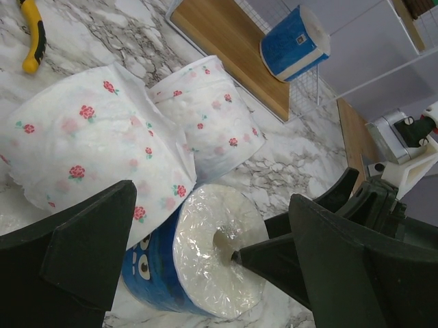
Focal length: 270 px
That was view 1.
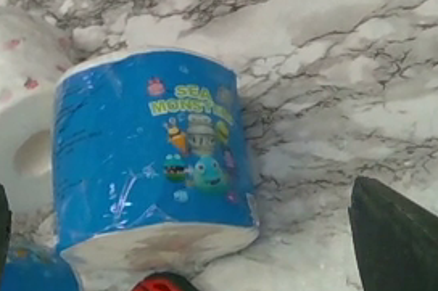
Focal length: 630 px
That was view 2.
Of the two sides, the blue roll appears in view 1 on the right.
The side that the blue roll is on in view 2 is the left.
